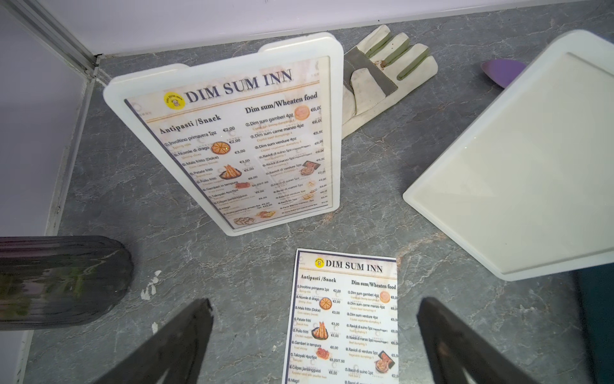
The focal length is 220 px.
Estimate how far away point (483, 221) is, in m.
0.26
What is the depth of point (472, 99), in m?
0.39
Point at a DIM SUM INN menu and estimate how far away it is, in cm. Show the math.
Location: (342, 346)
Endpoints: (289, 316), (396, 316)
Apparent size = 396 − 289 = 107 px
Physical size ≈ 14.0 cm
Depth = focal length × physical size / apparent size = 220 × 14.0 / 107 = 28.8 cm
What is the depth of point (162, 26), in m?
0.43
